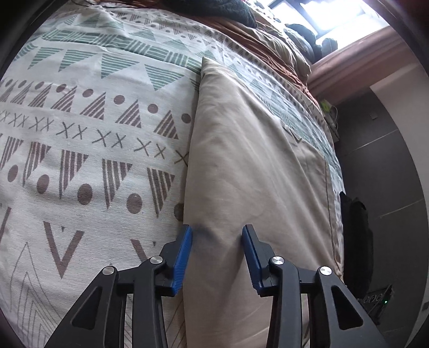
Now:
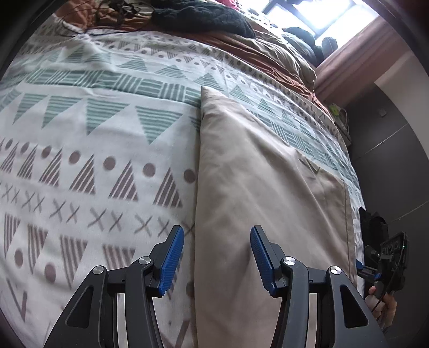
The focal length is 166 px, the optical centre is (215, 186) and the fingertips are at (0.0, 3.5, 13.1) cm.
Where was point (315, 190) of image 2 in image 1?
[297, 154]
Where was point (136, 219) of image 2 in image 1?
[137, 141]
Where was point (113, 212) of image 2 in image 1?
[117, 134]
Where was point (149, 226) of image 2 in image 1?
[147, 148]
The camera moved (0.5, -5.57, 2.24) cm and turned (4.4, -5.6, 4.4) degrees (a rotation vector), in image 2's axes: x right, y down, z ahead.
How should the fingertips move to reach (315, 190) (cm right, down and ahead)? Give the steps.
Match in image 1: (297, 154)
Lens distortion: too large to triangulate
Estimated depth ≈ 23.4 cm
Right of the camera ≈ 16.3 cm
Down from the camera ≈ 0.8 cm
Offset = (right, down, depth) - fingertips = (16.3, 0.8, 23.4) - (0.0, 3.5, 13.1) = (16.3, -2.7, 10.3) cm
If I closed now, would that point be between the fingertips? no
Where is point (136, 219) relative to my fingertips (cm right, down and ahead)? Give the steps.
Match in image 1: (137, 141)
Lens distortion: too large to triangulate
Estimated depth ≈ 13.1 cm
Right of the camera ≈ -7.0 cm
Down from the camera ≈ 2.9 cm
Offset = (right, down, depth) - fingertips = (-7.0, 2.9, 13.1) - (0.0, 3.5, 13.1) = (-7.0, -0.6, 0.0) cm
If I closed now, would that point be between the fingertips? no
